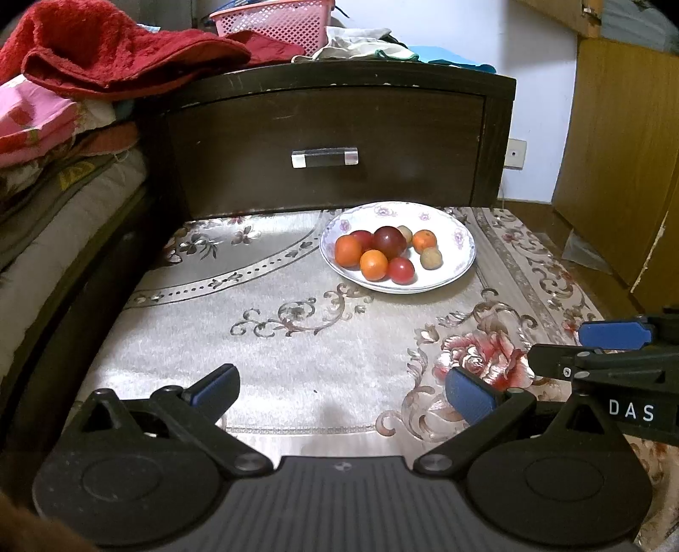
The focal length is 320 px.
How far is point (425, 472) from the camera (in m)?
0.06
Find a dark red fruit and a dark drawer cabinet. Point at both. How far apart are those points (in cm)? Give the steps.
Dark red fruit: pixel (389, 242), depth ≈ 34.0 cm
Dark drawer cabinet: pixel (331, 143), depth ≈ 39.8 cm
Gap across the image ≈ 16.3 cm
Depth gap = 39.8 - 34.0 = 5.8 cm
Total distance = sqrt(gap across the image^2 + depth gap^2) = sqrt(16.3^2 + 5.8^2) = 17.3 cm
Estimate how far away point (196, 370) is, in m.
0.27
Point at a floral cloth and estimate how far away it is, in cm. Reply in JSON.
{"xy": [275, 339], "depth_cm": 29.8}
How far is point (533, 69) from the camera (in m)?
0.59
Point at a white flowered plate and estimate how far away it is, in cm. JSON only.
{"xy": [460, 238], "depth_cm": 36.5}
